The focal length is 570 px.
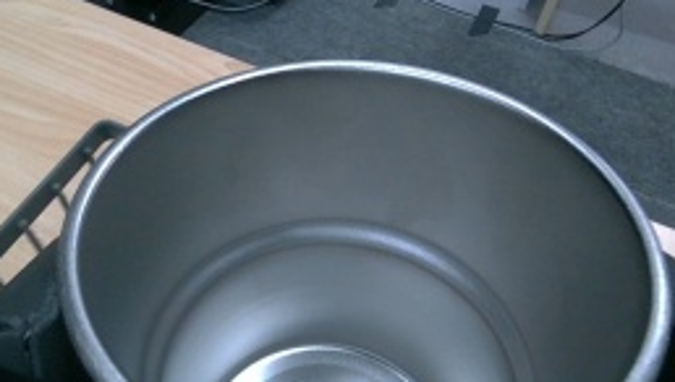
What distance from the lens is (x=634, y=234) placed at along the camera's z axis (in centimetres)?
7.3

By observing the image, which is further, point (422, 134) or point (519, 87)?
point (519, 87)

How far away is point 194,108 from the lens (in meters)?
0.084

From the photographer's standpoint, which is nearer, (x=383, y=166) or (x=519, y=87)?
(x=383, y=166)

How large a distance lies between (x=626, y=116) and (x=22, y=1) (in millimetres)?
1287

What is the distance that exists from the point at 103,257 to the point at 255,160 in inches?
1.24

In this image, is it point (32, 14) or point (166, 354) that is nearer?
point (166, 354)

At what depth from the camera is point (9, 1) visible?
44.0 centimetres

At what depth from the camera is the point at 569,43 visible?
151.0cm

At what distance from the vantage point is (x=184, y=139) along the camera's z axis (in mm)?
85

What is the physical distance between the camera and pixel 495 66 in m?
1.438

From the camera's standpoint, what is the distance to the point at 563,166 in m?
0.084

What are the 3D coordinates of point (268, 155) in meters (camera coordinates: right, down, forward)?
(-0.012, -0.006, 0.096)

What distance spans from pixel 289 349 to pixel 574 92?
1.416m

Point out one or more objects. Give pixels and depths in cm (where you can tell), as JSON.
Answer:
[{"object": "wire basket", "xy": [19, 228]}, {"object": "steel cup", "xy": [354, 336], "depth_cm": 12.2}]

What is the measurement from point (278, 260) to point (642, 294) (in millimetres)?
63

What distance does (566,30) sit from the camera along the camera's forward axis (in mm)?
1543

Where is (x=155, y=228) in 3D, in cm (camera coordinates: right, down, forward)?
(-2.8, 0.6, 8.5)
